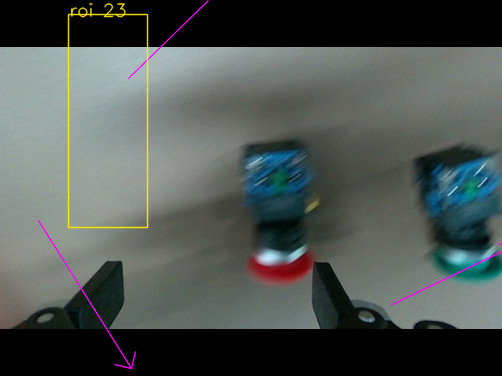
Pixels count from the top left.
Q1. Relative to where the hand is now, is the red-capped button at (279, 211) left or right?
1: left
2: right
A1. 2

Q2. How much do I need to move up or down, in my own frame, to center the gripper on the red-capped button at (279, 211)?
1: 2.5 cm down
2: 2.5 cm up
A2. 2

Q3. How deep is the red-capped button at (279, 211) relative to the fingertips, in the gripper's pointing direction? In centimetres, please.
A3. 1.9 cm

